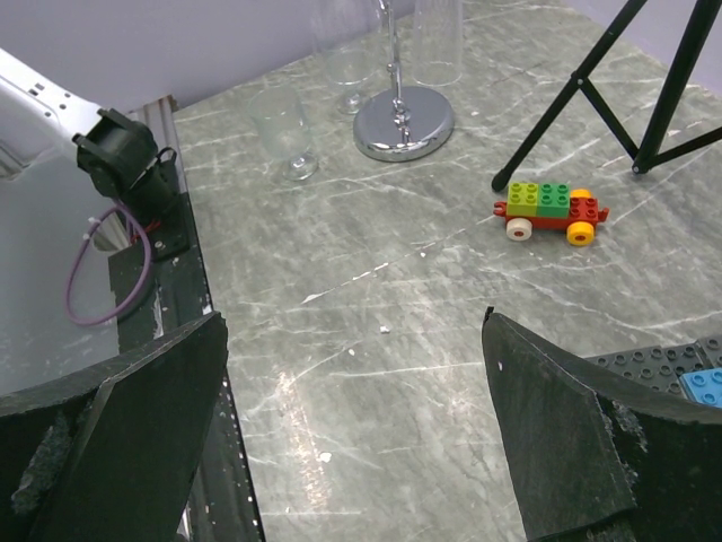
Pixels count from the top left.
Q1. Robot, how far are your fingertips from the baseplate at (658, 367)? Report lengths in centimetres. Just the number.
A1. 35.9

Q2. Does the small toy brick car at (547, 206) lie left or right of the jaws?
A2. right

Q3. Give the along-axis distance from the fingertip plane to the small toy brick car at (547, 206). Report lengths in centimetres. Just the number.
A3. 27.3

